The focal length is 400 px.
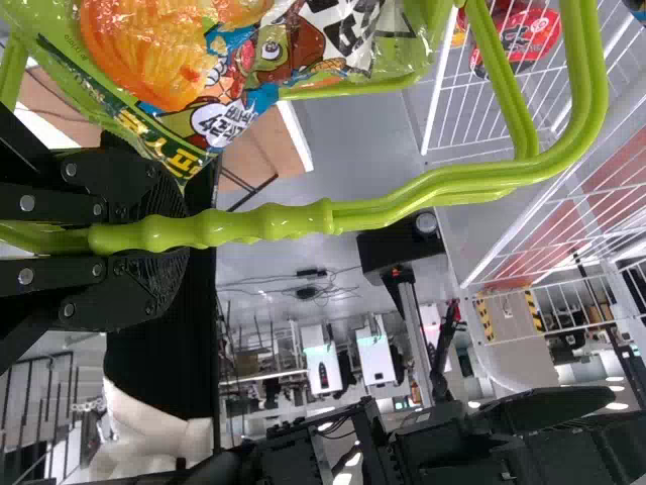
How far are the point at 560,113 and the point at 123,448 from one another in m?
1.403

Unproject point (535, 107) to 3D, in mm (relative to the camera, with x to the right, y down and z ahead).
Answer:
(388, -238, 715)

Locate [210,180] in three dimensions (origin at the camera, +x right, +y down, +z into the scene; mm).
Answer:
(-370, -193, 1311)

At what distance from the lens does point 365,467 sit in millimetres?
278

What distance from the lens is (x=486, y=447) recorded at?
0.246m

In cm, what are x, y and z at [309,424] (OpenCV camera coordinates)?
(-1.0, 14.3, 30.2)

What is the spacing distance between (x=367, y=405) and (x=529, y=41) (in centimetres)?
56.5

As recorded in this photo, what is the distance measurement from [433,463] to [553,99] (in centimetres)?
68.1

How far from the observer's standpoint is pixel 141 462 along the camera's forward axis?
1.167m

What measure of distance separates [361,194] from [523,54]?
67.58 inches

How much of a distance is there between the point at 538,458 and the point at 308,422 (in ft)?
0.516

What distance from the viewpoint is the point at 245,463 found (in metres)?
0.302

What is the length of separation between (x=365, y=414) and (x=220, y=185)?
5.082 ft

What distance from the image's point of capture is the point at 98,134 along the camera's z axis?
4.532 feet

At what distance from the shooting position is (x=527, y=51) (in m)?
0.592

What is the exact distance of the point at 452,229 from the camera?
76.6cm

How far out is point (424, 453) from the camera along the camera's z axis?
258 millimetres

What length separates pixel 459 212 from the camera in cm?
75.0
